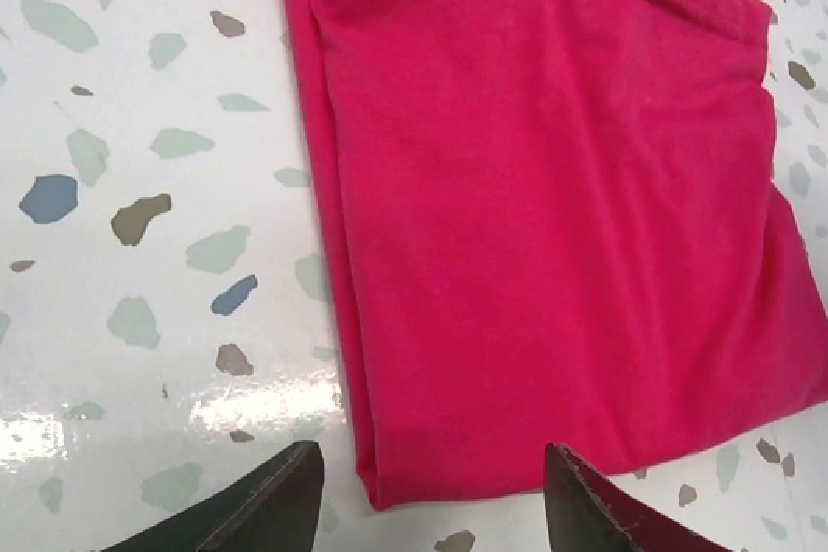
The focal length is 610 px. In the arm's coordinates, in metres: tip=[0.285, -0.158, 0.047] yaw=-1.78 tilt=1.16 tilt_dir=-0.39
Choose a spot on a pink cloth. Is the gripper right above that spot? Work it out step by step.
Pink cloth: at (567, 258)
Going straight down, the gripper lands at: (390, 469)
Gap right in the image ~ 0.063 m
Gap up in the image ~ 0.078 m
Image right, in the arm's axes = (cos(yaw), sin(yaw)) = (cos(-1.78), sin(-1.78)) = (-0.208, -0.978)
Image up, in the arm's axes = (-sin(yaw), cos(yaw)) = (0.978, -0.208)
Move = gap right * image right + gap up * image up = 0.063 * (-0.208, -0.978) + 0.078 * (0.978, -0.208) = (0.063, -0.078) m
Goal = tip + move = (0.285, -0.158) + (0.063, -0.078) = (0.348, -0.236) m
Length of the move = sqrt(0.063**2 + (-0.078)**2) = 0.100 m
Lined up (within 0.02 m)? 0.100 >= 0.02, so no
